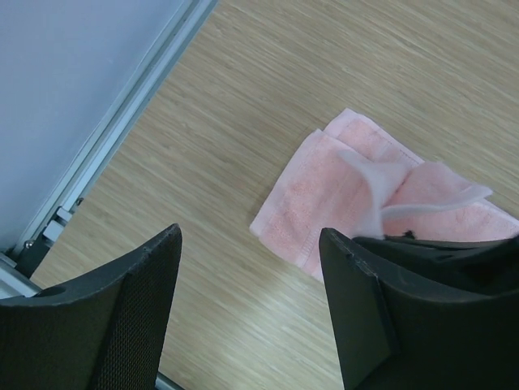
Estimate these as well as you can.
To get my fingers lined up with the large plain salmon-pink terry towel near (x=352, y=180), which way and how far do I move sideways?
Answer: 11 centimetres to the right
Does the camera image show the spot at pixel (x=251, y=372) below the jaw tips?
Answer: yes
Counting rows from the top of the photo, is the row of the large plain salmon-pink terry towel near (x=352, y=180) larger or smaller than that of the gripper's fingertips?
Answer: smaller
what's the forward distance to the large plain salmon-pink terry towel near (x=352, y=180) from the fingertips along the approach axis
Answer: 17 centimetres
